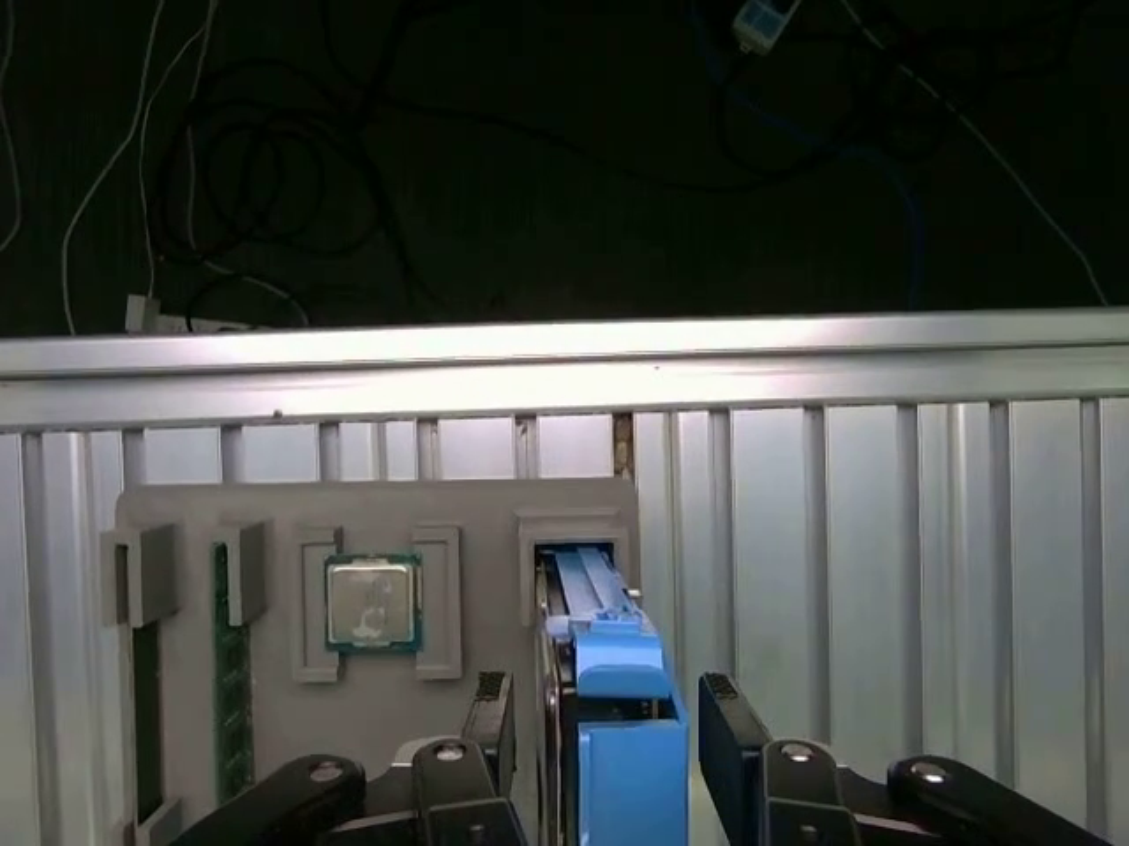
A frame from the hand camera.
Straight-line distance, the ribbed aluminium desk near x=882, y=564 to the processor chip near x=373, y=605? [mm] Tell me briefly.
Approximately 206 mm.
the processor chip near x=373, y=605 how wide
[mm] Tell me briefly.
The processor chip near x=373, y=605: about 35 mm.
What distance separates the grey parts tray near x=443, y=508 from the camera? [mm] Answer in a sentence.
That's 273 mm.
